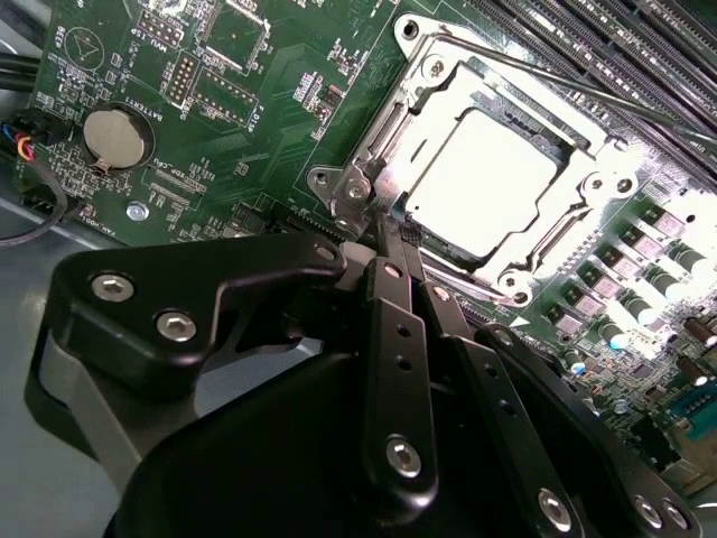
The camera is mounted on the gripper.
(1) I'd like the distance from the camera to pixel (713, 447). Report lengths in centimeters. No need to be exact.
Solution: About 20 cm.
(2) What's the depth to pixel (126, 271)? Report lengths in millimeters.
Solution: Maybe 76 mm.
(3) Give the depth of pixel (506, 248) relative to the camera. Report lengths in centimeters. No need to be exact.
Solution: Roughly 16 cm from the viewpoint.
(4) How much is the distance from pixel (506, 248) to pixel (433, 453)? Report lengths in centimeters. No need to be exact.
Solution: I get 11 cm.
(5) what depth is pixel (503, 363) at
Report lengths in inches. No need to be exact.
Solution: Roughly 4 in from the viewpoint.
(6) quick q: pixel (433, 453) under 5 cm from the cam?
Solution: No
